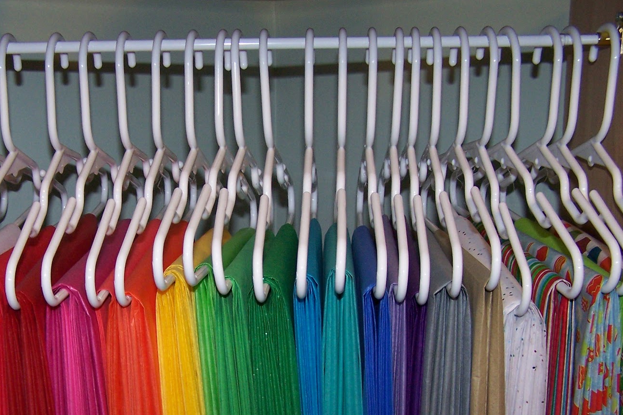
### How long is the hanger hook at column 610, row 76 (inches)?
3.6 inches

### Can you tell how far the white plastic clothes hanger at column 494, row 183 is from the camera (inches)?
27.6 inches

